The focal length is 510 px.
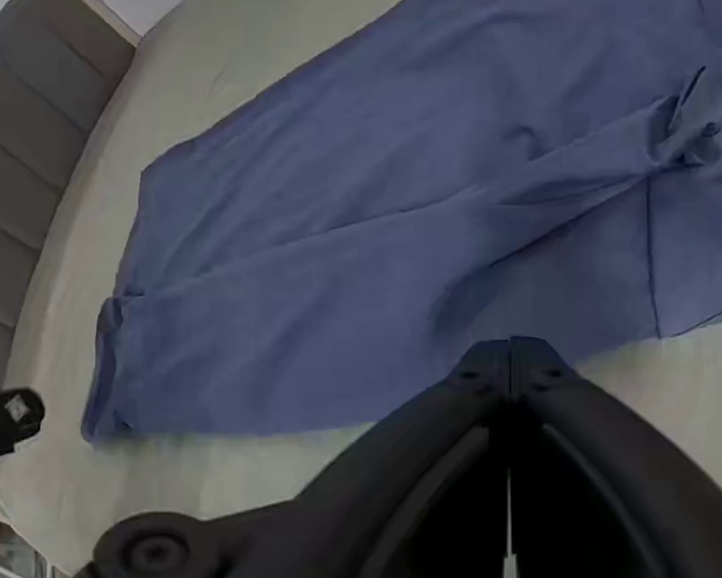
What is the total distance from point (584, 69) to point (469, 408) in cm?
26.4

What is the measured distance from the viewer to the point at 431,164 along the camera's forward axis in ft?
1.079

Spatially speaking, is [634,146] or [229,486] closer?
[634,146]

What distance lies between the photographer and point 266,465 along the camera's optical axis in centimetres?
34.4

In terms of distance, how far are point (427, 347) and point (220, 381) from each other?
18.4 centimetres

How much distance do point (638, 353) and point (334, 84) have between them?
358 mm

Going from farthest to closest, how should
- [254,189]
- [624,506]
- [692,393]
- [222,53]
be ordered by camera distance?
[222,53]
[254,189]
[692,393]
[624,506]

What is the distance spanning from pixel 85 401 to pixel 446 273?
0.480 meters

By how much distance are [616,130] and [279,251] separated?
0.850 feet

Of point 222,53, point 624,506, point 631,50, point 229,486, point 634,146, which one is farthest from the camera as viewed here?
point 222,53

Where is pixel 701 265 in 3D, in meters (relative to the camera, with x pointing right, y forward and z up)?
(0.150, 0.195, 0.003)

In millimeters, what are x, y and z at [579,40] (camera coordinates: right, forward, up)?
(138, 279, 157)

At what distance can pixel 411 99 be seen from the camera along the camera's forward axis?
0.367 meters

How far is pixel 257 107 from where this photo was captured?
0.528 metres

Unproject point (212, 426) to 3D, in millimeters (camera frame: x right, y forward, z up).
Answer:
(-115, 388, -108)

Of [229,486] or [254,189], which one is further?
[254,189]

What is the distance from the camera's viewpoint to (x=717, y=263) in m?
0.190

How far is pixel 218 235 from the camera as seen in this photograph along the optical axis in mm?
476

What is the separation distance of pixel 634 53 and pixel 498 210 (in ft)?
0.427

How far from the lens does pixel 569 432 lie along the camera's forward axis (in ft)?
0.256

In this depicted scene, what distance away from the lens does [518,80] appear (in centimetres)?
30.2

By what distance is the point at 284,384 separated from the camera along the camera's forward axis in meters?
0.349

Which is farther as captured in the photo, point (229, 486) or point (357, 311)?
point (229, 486)
